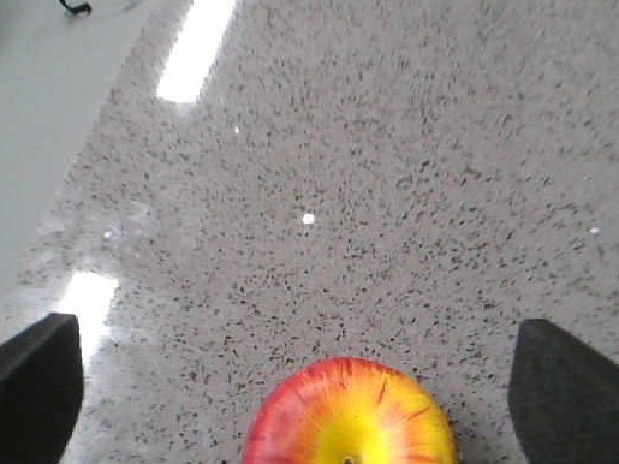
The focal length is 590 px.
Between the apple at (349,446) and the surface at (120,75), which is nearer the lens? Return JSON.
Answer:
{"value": "apple at (349,446)"}
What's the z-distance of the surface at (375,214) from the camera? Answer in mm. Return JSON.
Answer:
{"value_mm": 295}
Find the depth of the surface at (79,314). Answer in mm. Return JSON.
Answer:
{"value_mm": 274}
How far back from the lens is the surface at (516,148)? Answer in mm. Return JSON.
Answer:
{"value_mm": 312}
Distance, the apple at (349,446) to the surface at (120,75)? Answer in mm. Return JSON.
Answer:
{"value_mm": 253}
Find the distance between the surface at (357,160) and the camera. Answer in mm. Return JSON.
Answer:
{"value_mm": 310}
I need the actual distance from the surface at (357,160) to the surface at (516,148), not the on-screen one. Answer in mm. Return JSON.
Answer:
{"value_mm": 83}
